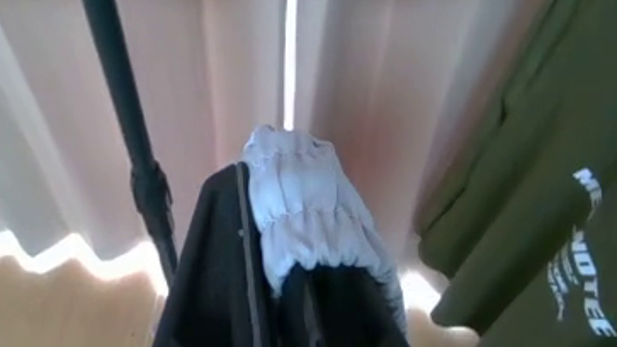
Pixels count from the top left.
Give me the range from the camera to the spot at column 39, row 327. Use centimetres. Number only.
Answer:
118
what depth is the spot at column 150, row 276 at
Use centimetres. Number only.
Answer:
127
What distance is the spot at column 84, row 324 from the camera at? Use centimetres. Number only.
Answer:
120
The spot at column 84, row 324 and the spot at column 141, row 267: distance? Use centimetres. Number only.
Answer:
19
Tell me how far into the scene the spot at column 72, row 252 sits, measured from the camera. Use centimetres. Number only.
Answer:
129
